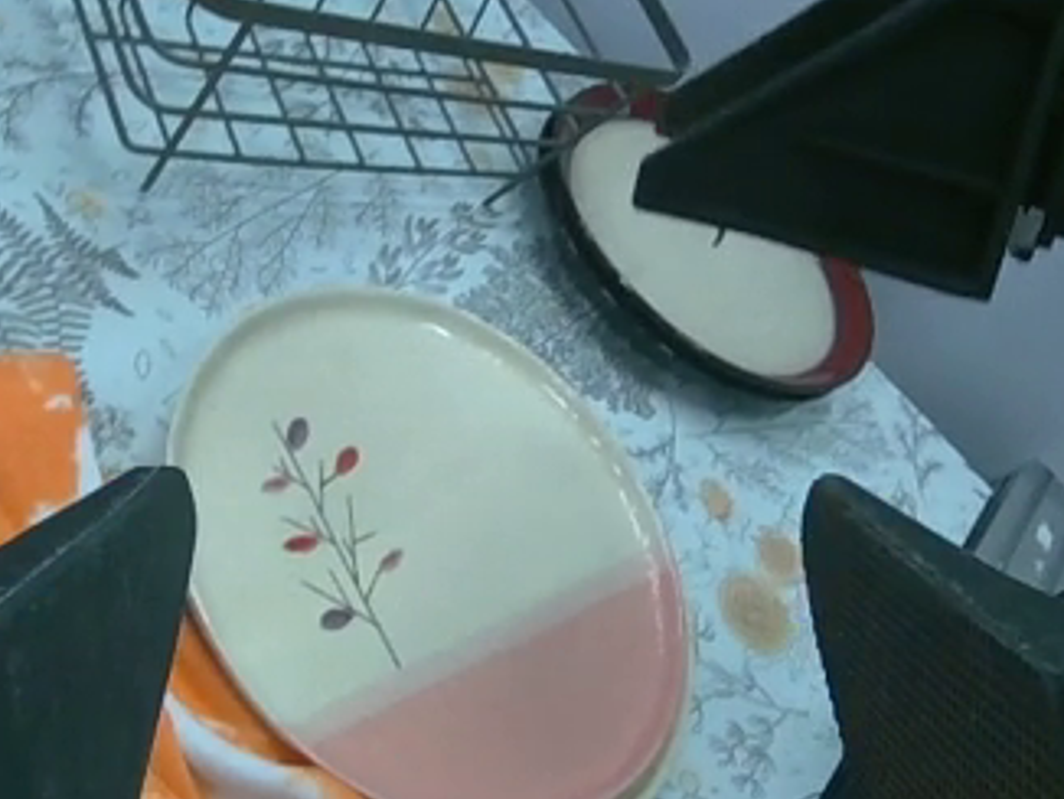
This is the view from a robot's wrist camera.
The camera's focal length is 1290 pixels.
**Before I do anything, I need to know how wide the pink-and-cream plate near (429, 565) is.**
~21.2 centimeters

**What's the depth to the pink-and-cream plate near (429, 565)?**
~44.3 centimeters

